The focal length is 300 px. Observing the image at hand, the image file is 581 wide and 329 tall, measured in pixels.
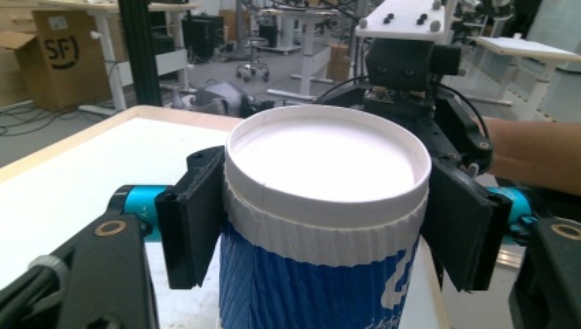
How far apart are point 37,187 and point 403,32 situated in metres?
0.434

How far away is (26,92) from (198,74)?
152.3 cm

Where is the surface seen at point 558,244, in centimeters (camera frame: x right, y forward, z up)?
(5.6, 6.1, -1.7)

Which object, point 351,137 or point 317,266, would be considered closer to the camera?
point 317,266

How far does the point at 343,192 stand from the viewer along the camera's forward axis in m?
0.079

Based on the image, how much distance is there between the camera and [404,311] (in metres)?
0.252

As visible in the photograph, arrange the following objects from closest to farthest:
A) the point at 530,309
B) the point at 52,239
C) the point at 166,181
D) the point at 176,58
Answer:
the point at 530,309, the point at 52,239, the point at 166,181, the point at 176,58

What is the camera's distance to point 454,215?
0.272 feet

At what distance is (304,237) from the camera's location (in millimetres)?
72

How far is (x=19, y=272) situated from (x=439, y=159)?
13.45 inches

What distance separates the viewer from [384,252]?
7.6cm

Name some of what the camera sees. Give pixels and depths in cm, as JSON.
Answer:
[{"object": "cup", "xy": [322, 226], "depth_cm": 7.1}]

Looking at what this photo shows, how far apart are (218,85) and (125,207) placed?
2.068 metres

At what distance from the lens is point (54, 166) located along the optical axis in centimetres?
40.3

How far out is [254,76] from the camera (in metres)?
3.471

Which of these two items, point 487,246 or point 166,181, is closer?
point 487,246

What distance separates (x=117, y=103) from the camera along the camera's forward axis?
6.781 ft

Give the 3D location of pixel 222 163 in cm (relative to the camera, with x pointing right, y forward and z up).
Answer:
(-2.1, 9.4, 0.0)
